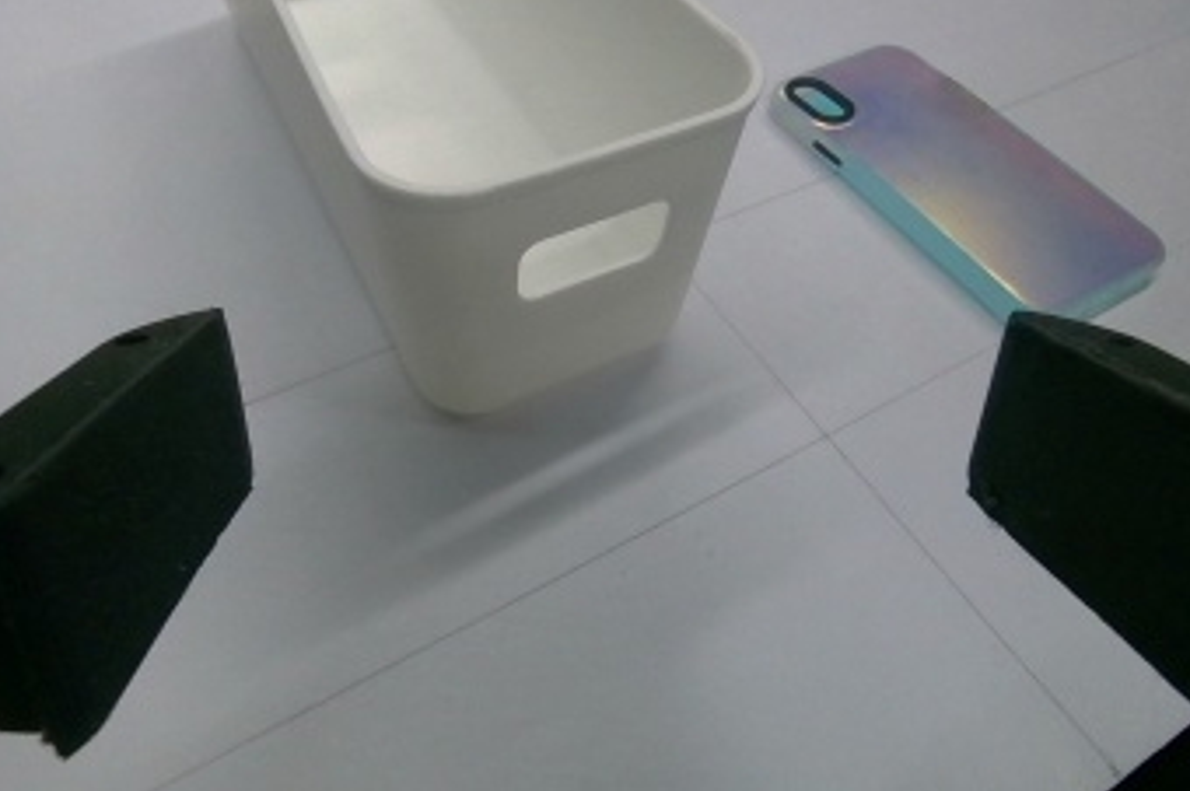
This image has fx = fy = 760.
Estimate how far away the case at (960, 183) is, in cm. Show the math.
Actual span ≈ 14.7 cm
Opposite edges: (817, 69), (1114, 307)
Apparent span = sqrt((1114 - 817)^2 + (307 - 69)^2) = 381 px
Distance = focal length * actual span / apparent span = 760 * 14.7 / 381 = 29.3 cm
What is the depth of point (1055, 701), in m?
0.190
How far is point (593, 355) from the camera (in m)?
0.228
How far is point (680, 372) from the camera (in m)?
0.243
